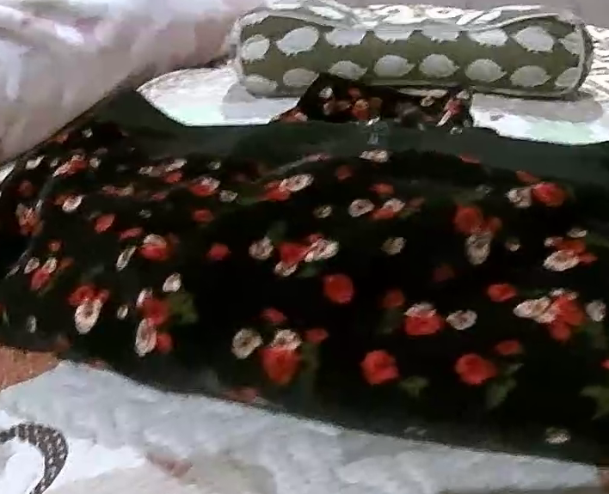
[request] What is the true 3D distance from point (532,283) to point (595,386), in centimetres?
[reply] About 6.2 cm
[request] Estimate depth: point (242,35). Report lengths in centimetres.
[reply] About 58.9 cm
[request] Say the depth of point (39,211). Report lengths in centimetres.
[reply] About 29.9 cm
